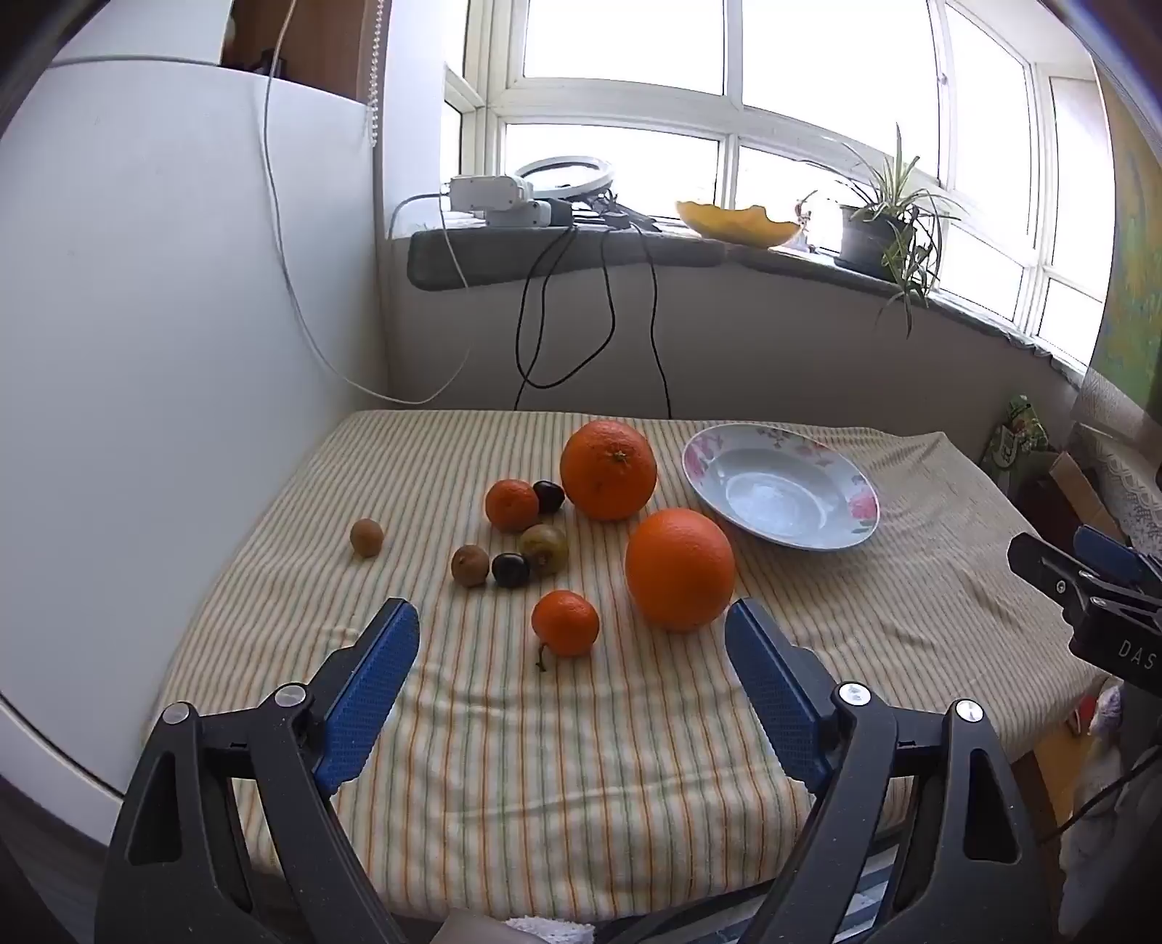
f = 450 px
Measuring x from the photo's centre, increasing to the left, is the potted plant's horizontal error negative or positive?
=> negative
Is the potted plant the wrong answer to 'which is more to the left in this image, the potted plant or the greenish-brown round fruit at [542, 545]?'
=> yes
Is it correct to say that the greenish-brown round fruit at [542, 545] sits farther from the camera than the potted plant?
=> no
